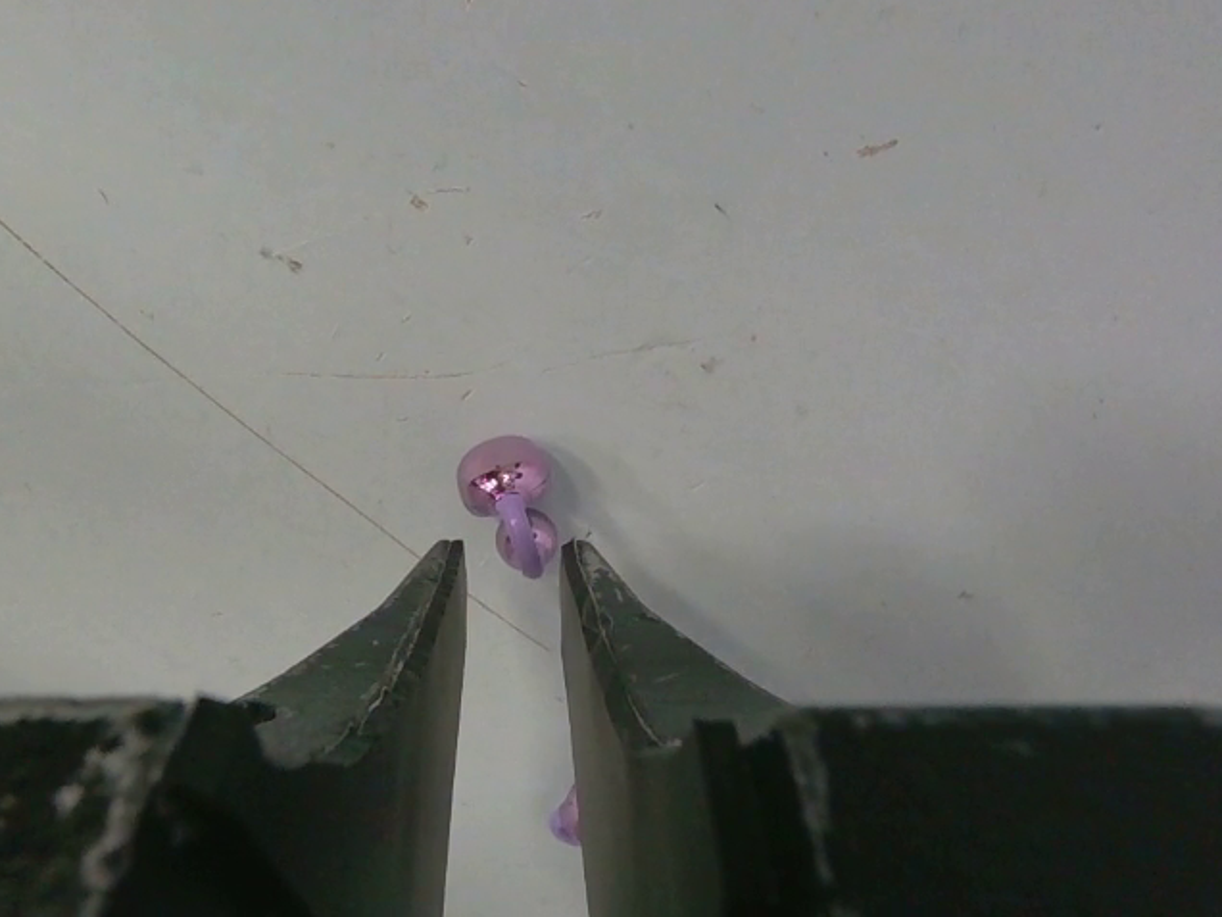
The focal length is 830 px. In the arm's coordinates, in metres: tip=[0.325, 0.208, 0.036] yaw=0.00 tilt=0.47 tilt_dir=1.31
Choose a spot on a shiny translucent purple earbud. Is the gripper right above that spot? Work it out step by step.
Shiny translucent purple earbud: pixel (504, 473)
Going straight down, the gripper lands at: (502, 518)
Gap right in the image ≈ 0.001 m
Gap up in the image ≈ 0.007 m
Image right, in the arm's axes = (cos(yaw), sin(yaw)) = (cos(0.00), sin(0.00)) = (1.000, 0.000)
Image up, in the arm's axes = (-sin(yaw), cos(yaw)) = (0.000, 1.000)
Move = gap right × image right + gap up × image up = 0.001 × (1.000, 0.000) + 0.007 × (0.000, 1.000) = (0.001, 0.007) m
New position = tip + move = (0.325, 0.208) + (0.001, 0.007) = (0.326, 0.215) m
Length of the move = √(0.001² + 0.007²) = 0.007 m
Lined up (within 0.02 m)? 0.007 < 0.02, so yes
